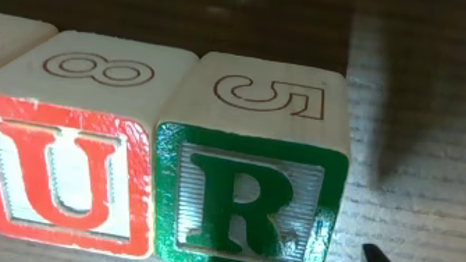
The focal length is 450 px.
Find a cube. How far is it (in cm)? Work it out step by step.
Position in the image: (252, 153)
Endpoints: (156, 150), (344, 183)
Size in pixels = √((344 - 156)² + (183 - 150)²) = 191 px
True size ≈ 2.9 cm
Distance = focal length × true size / size in pixels = 450 × 2.9 / 191 = 6.8 cm
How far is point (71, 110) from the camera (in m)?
0.068
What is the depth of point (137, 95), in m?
0.074
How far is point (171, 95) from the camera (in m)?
0.076
